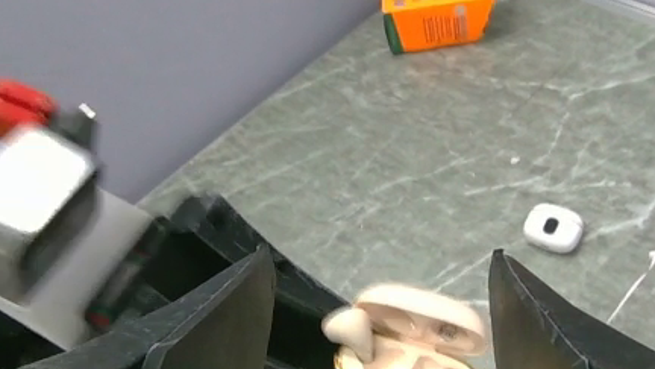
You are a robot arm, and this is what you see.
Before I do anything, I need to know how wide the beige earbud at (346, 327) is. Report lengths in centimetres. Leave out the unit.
1.9
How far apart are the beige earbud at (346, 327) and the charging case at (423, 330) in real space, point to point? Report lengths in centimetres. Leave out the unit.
2.9
